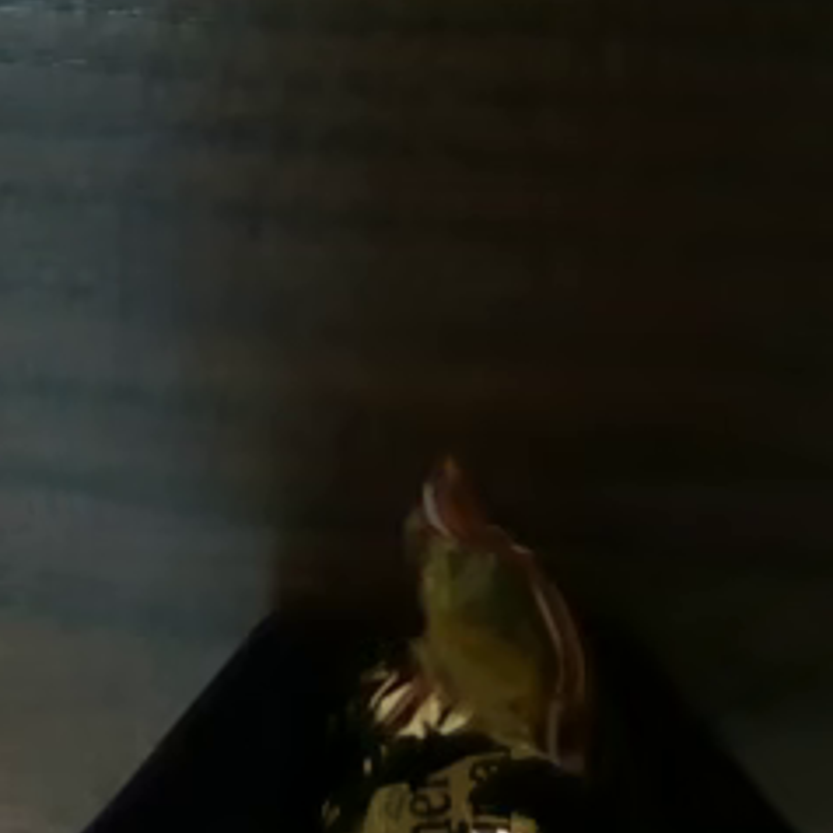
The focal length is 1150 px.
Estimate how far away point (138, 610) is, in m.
0.095
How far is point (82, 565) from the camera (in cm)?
9.3
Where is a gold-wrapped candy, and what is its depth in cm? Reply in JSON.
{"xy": [467, 715], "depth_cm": 7.9}
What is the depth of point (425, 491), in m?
0.089
